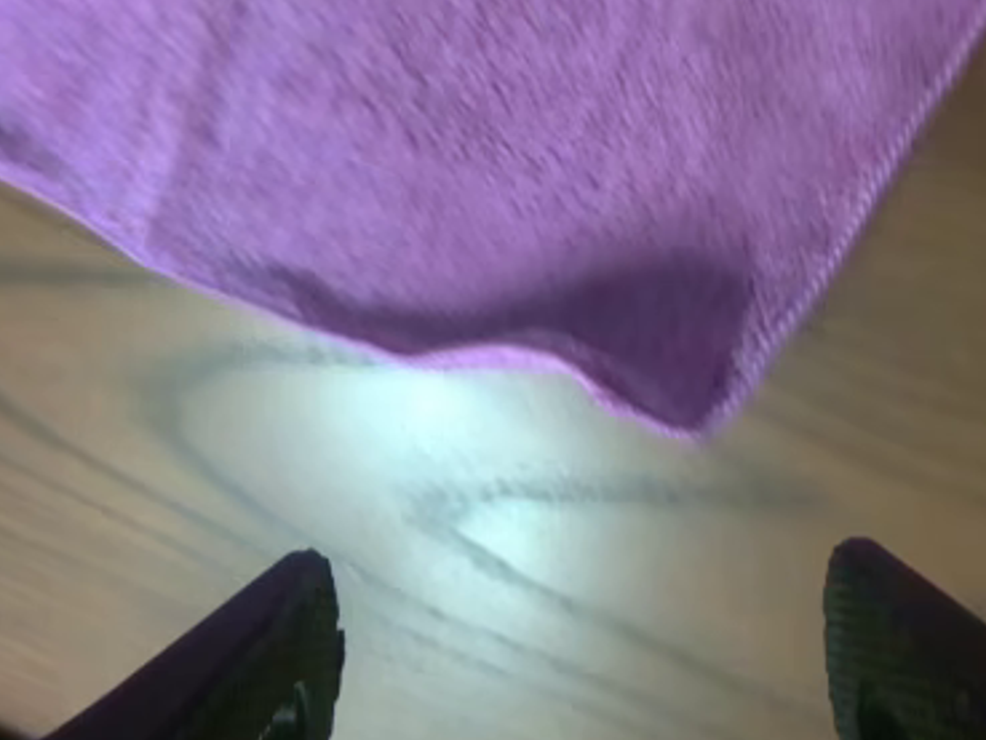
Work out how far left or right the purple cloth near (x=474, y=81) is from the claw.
Estimate: 24 millimeters to the left.

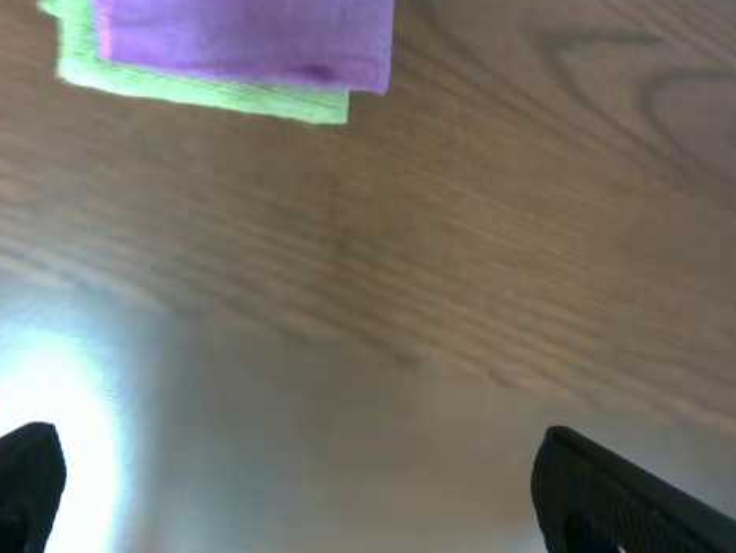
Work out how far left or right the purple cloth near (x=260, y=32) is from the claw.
Estimate: 16 millimeters to the left.

